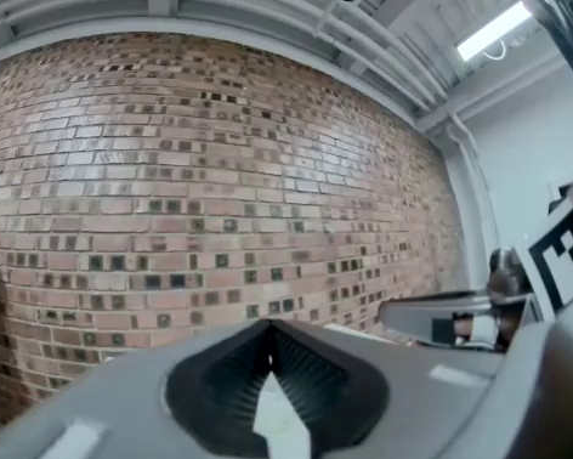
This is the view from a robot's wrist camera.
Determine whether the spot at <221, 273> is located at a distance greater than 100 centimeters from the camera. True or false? false
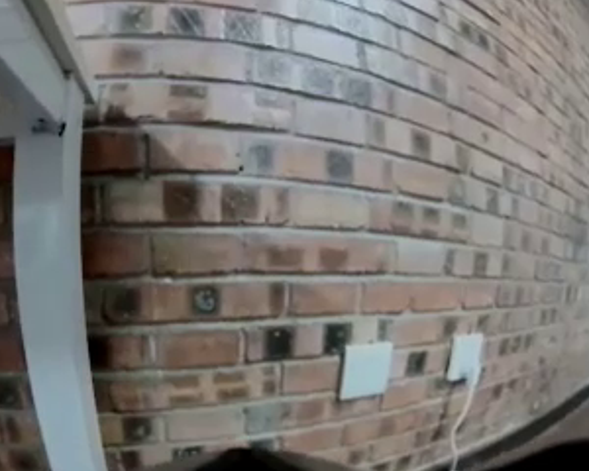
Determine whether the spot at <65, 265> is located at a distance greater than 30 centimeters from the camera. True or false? false
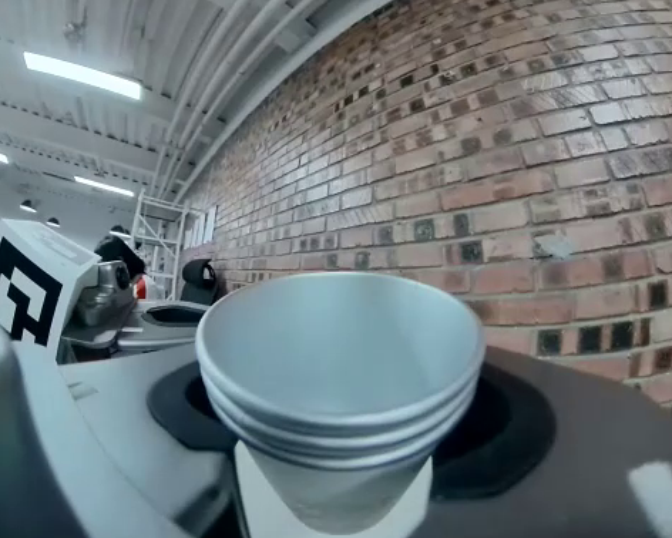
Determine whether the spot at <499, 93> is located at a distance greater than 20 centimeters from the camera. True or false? true
